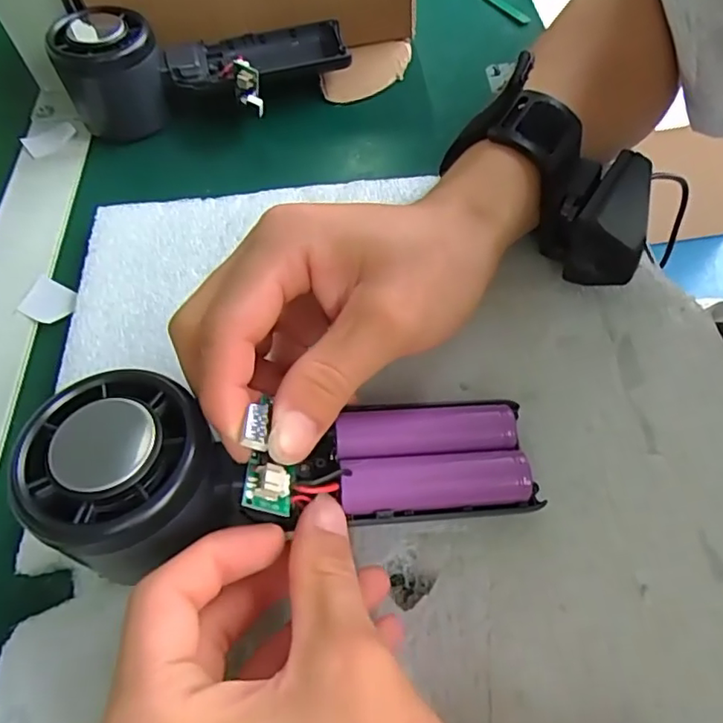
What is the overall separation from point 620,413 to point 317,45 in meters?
0.284

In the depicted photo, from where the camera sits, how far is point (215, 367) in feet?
0.566

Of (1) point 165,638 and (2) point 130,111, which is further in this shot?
(2) point 130,111

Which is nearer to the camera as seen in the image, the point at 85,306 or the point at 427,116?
the point at 85,306

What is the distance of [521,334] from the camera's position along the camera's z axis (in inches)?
9.72

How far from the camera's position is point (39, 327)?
27.3cm

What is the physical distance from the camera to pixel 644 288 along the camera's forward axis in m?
0.253

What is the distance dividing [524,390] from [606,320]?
0.170ft

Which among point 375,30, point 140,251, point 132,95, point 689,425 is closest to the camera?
point 689,425

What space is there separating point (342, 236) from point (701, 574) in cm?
16.6

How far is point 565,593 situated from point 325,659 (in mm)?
98

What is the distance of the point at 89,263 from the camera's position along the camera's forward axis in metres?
0.281

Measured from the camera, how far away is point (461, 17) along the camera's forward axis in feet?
1.272

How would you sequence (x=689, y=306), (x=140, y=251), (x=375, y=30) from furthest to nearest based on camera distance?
(x=375, y=30)
(x=140, y=251)
(x=689, y=306)

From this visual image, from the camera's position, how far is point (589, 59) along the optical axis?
0.262 metres

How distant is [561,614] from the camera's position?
7.74 inches

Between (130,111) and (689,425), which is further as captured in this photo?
(130,111)

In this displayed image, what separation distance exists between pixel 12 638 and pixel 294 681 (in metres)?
0.122

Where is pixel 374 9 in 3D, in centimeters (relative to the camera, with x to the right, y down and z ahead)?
(0.8, -22.4, 34.8)

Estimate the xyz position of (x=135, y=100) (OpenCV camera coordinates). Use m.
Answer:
(-0.128, -0.148, 0.319)

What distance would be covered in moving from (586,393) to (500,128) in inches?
4.51

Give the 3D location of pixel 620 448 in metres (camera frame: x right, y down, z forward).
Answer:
(0.100, 0.033, 0.221)

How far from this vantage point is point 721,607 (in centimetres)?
19.2
